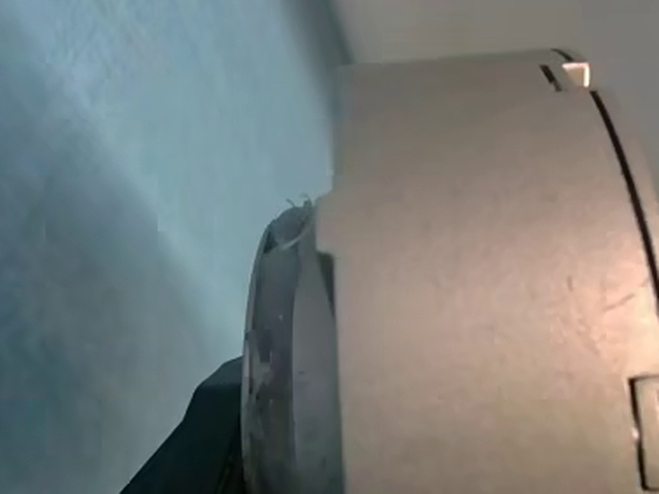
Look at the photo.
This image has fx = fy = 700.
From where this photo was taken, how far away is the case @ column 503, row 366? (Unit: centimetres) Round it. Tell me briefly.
The case @ column 503, row 366 lies at roughly 6 centimetres from the camera.
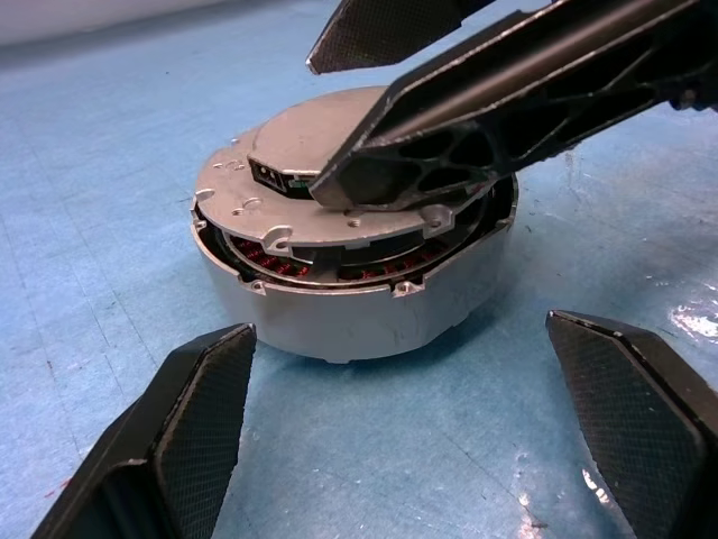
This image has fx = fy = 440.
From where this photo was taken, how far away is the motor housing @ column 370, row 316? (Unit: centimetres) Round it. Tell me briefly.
The motor housing @ column 370, row 316 lies at roughly 10 centimetres from the camera.
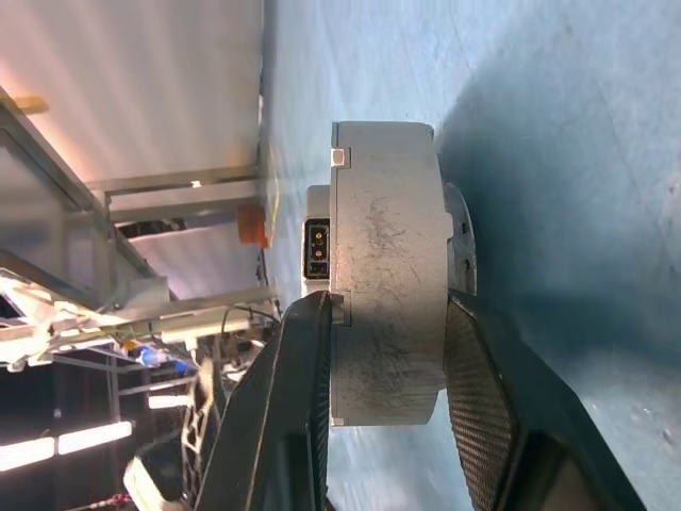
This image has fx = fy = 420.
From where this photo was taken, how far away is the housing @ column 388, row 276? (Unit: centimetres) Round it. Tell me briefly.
The housing @ column 388, row 276 lies at roughly 9 centimetres from the camera.
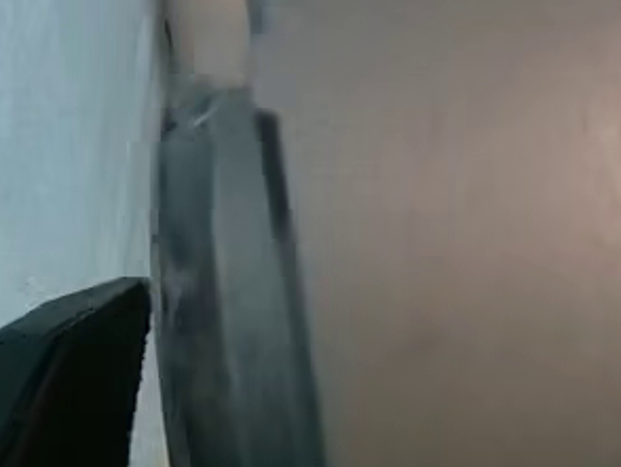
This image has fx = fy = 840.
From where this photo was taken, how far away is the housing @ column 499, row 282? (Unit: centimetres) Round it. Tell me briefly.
The housing @ column 499, row 282 lies at roughly 6 centimetres from the camera.
